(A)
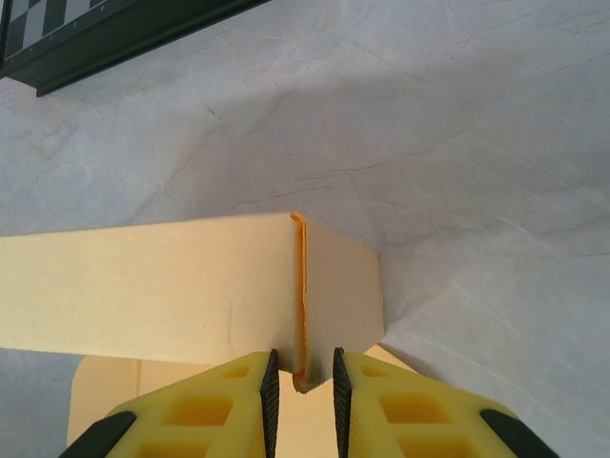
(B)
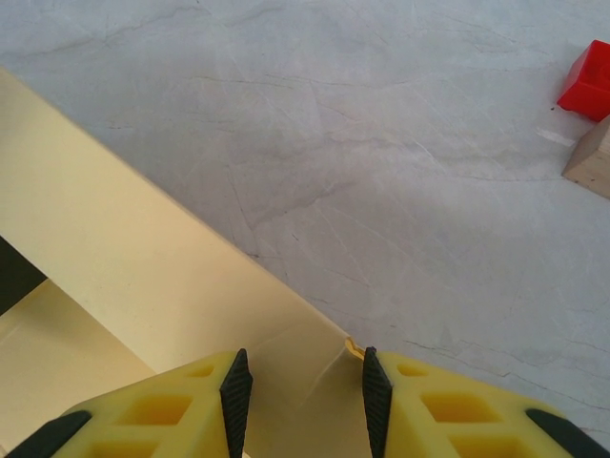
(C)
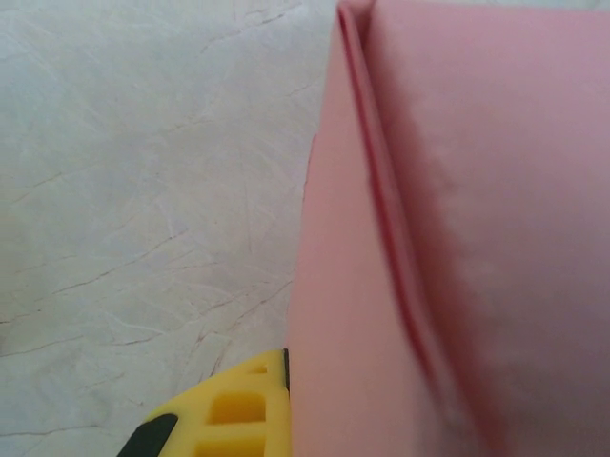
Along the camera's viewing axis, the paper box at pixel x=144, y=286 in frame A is 0.117 m out.
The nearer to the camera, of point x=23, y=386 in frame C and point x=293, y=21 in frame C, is point x=23, y=386 in frame C.
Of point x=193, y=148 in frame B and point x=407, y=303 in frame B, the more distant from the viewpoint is point x=193, y=148 in frame B.
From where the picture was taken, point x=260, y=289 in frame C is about 0.120 m away.
